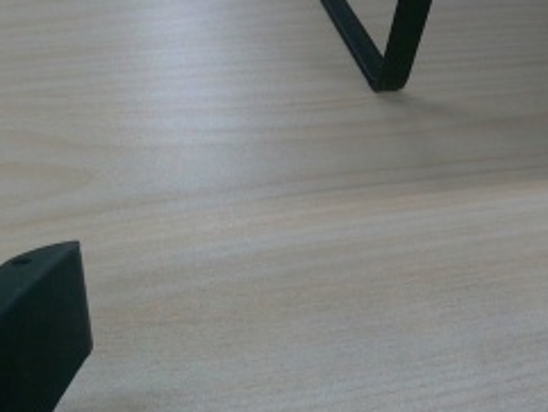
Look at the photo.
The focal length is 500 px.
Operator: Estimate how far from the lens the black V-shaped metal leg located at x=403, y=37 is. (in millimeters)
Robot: ~251 millimeters.
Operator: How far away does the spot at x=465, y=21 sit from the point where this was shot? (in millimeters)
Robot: ~349 millimeters.
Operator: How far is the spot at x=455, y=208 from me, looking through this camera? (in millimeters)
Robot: ~215 millimeters.
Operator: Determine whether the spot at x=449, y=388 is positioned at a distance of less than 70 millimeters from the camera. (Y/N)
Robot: N.
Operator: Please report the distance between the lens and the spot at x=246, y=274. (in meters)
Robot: ~0.182 meters.
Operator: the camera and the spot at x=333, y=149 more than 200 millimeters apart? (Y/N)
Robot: Y.
